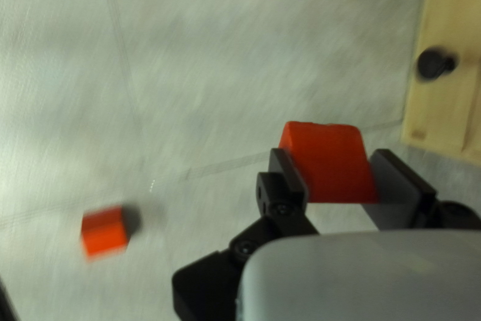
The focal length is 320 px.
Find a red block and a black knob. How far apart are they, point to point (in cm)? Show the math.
Red block: pixel (327, 151), depth ≈ 15.4 cm
Black knob: pixel (435, 63), depth ≈ 28.8 cm
Offset across the image ≈ 17.5 cm
Depth offset = 28.8 - 15.4 = 13.4 cm
Distance = √(offset across the image² + depth offset²) = √(17.5² + 13.4²) = 22.0 cm
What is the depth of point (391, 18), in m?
0.331
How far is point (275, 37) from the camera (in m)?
0.313
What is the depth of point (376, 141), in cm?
37.0
